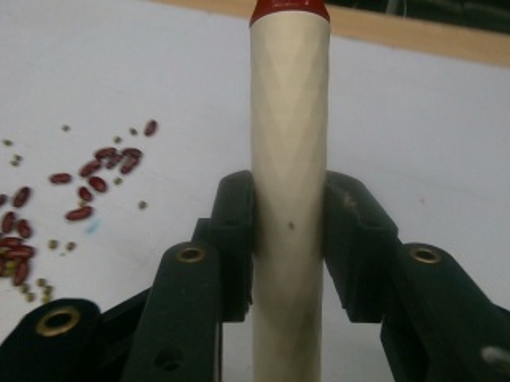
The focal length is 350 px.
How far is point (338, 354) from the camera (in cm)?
16.7
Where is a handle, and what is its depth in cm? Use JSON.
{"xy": [289, 198], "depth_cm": 9.0}
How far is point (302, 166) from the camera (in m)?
0.09
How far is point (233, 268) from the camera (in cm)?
7.7
